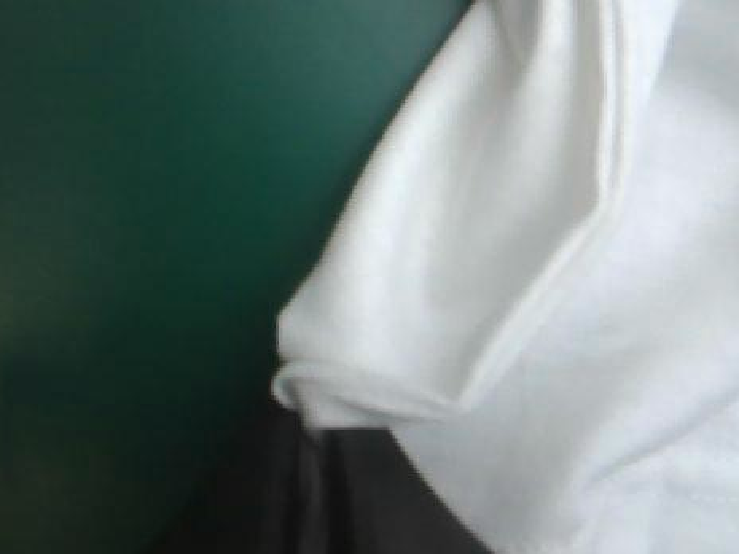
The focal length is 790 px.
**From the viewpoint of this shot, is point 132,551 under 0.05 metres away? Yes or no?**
No

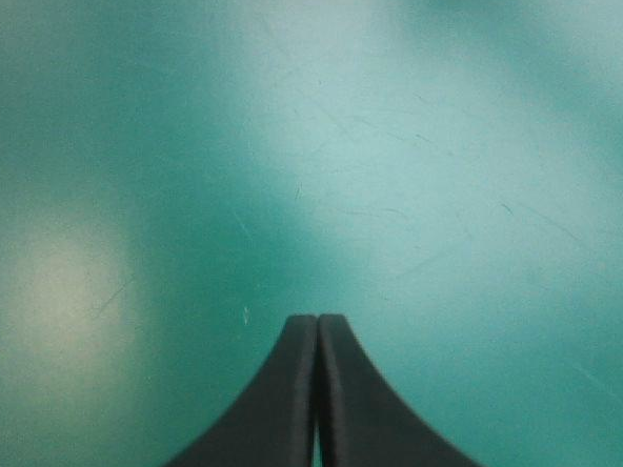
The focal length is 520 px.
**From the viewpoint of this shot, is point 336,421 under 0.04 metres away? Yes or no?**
No

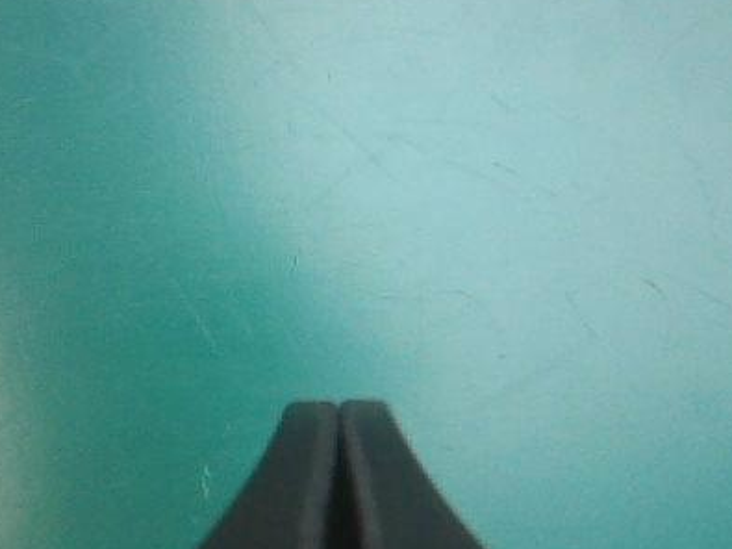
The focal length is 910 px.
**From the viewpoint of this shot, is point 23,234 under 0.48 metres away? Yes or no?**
Yes

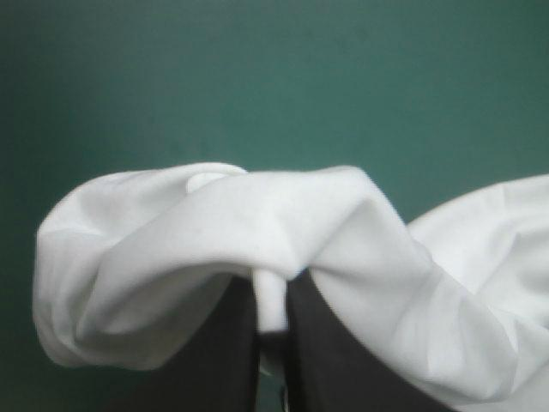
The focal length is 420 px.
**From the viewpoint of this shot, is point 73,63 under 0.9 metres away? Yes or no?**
Yes

